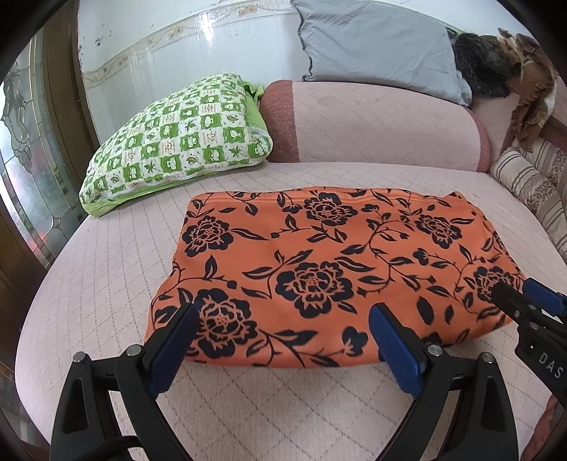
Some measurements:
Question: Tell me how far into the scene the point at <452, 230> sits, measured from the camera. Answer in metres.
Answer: 0.250 m.

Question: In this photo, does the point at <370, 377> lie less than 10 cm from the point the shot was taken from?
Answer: No.

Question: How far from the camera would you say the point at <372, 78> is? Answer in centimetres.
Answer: 47.9 cm.

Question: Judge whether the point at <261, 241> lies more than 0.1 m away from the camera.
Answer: Yes.

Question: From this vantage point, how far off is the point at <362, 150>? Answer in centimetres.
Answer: 51.0 cm.

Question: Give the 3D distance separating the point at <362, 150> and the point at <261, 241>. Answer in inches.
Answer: 16.6 in.

